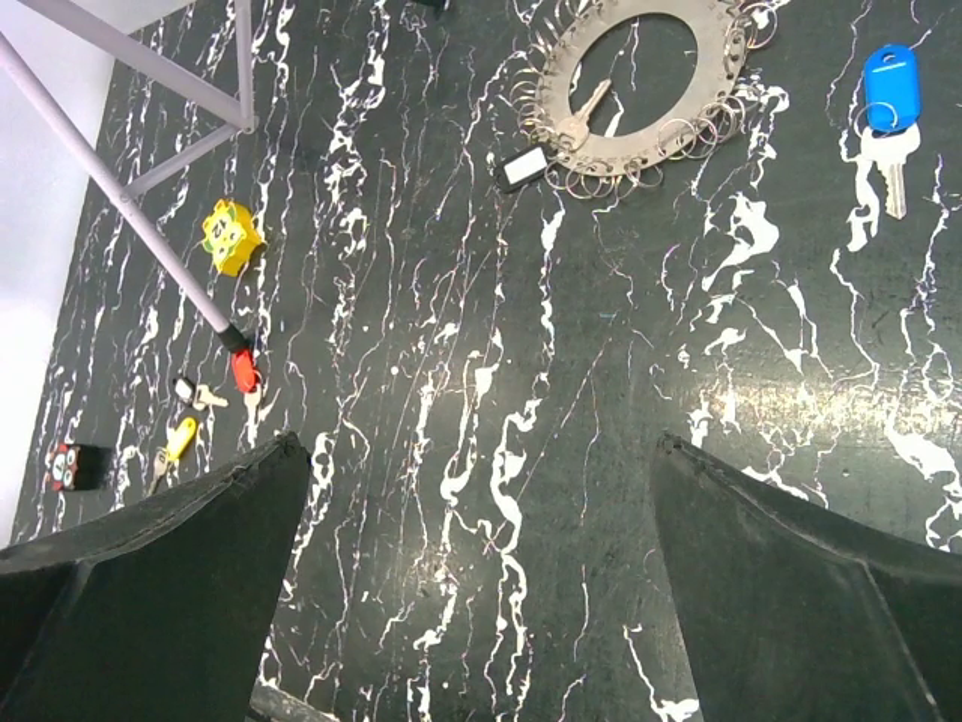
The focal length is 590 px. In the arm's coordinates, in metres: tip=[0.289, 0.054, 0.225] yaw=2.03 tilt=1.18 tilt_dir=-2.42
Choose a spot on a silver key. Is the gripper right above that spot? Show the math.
Silver key: at (890, 151)
Spot straight below the gripper: (684, 480)
Offset right in the image: about 0.118 m
Offset up in the image: about 0.162 m
Image right, in the arm's axes = (cos(yaw), sin(yaw)) = (cos(2.03), sin(2.03)) = (-0.443, 0.896)
Image up, in the arm's axes = (-sin(yaw), cos(yaw)) = (-0.896, -0.443)
Move = offset right * image right + offset up * image up = 0.118 * (-0.443, 0.896) + 0.162 * (-0.896, -0.443) = (-0.197, 0.034) m
Goal = tip + move = (0.289, 0.054) + (-0.197, 0.034) = (0.092, 0.088) m
Distance to move = sqrt((-0.197)^2 + 0.034^2) = 0.200 m
Lined up (within 0.02 m)? 0.200 >= 0.02, so no
